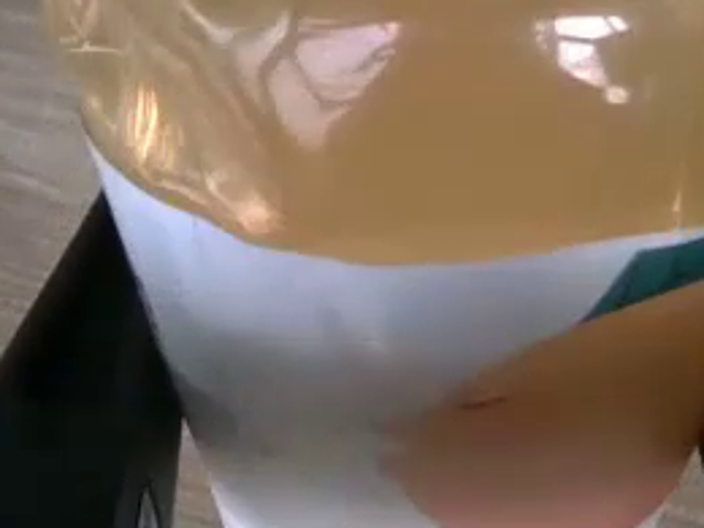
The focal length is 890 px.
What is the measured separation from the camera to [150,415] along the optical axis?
0.085 m

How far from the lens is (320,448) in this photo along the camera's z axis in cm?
8.2

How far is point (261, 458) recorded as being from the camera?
0.088 meters

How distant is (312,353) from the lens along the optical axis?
0.072 m

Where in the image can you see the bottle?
(464, 98)

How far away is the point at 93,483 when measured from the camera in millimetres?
74

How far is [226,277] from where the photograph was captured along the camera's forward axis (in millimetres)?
69

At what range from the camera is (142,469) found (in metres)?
0.082

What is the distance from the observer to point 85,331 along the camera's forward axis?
8.8cm
